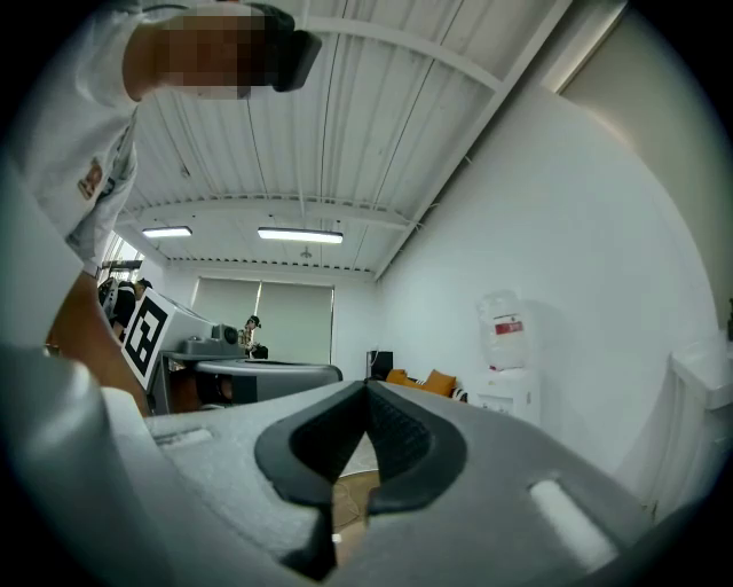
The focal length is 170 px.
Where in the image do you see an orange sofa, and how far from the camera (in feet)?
<440, 384>, 5 ft
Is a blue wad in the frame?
No
